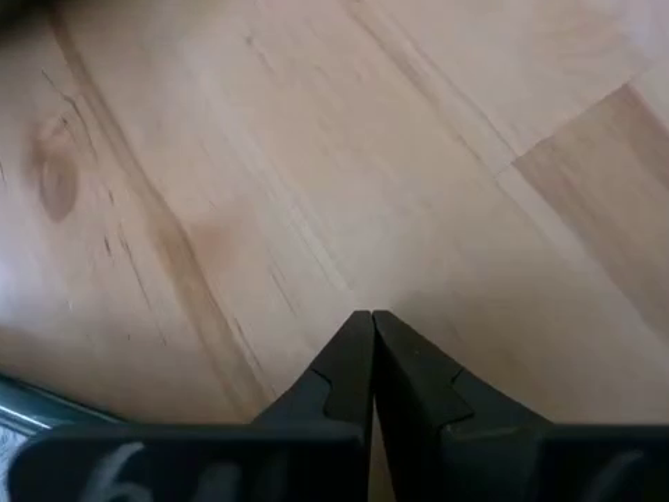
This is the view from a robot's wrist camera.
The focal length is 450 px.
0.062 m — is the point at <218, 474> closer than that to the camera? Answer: yes
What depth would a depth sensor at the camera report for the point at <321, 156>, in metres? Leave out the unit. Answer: 0.13
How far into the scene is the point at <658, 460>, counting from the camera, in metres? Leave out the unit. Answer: 0.04
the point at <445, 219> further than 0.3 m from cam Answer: no
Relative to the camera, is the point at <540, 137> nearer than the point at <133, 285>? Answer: yes
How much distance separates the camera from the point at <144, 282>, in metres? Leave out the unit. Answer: 0.14
